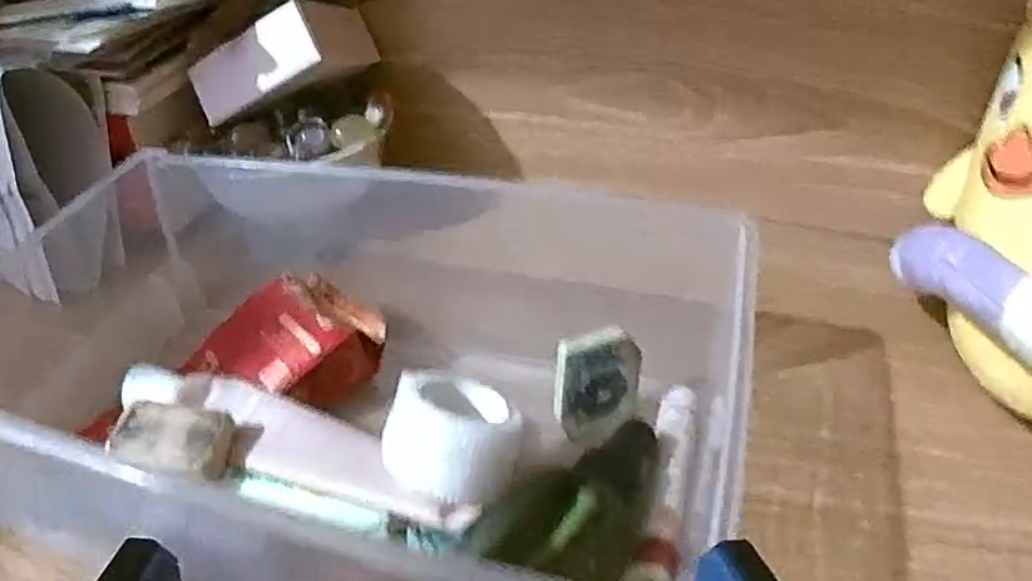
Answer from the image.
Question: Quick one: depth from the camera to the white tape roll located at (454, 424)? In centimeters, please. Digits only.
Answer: 21.6

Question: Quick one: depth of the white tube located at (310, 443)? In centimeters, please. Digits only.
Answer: 24.6

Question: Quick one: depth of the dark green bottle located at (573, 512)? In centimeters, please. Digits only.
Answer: 21.7

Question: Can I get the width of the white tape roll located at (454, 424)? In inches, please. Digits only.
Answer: 1.5

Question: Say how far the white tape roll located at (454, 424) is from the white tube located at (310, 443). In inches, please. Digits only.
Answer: 2.2

